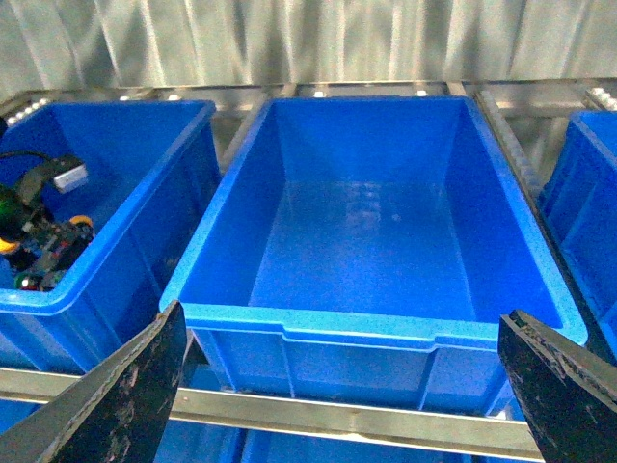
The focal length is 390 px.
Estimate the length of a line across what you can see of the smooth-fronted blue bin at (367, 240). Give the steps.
True size ≈ 36.0 cm
Opposite edges: (197, 230), (555, 263)
Apparent size = √((555 − 197)² + (263 − 230)²) = 360 px
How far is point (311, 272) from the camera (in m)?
0.60
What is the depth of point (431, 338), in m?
0.30
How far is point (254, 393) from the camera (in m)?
0.45
